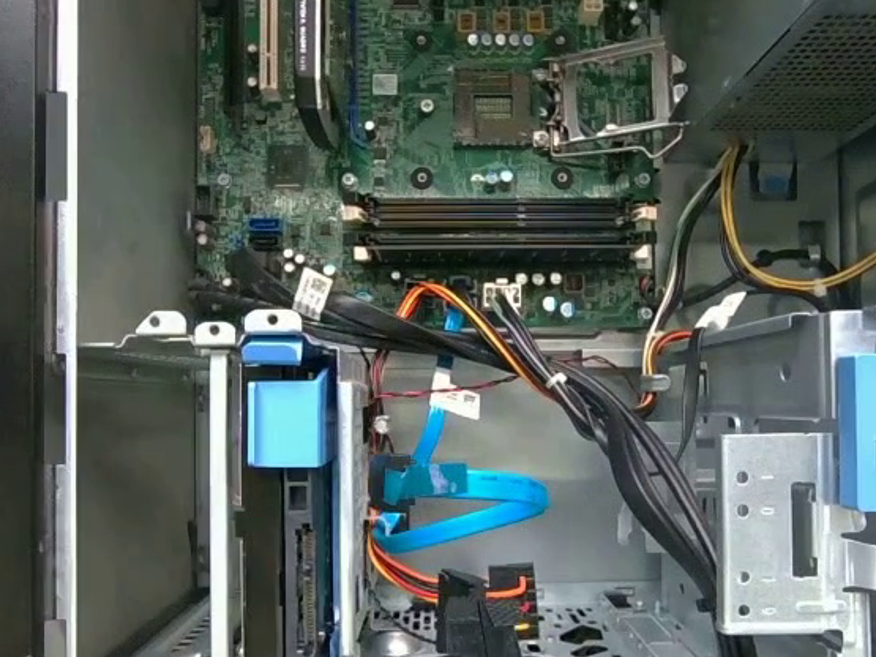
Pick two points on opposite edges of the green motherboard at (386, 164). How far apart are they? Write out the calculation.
Physical size: about 24.5 cm
Edge pixels: (198, 164), (652, 164)
Size in the image = 652 - 198 = 454 px
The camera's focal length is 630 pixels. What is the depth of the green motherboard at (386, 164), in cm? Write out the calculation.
Distance from the camera = focal length * physical size / size in the image = 630 * 24.5 / 454 = 34.0 cm
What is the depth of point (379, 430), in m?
0.272
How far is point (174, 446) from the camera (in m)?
0.315
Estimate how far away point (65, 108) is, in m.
0.182
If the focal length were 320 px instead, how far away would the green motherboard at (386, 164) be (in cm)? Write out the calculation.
Distance from the camera = focal length * physical size / size in the image = 320 * 24.5 / 454 = 17.3 cm
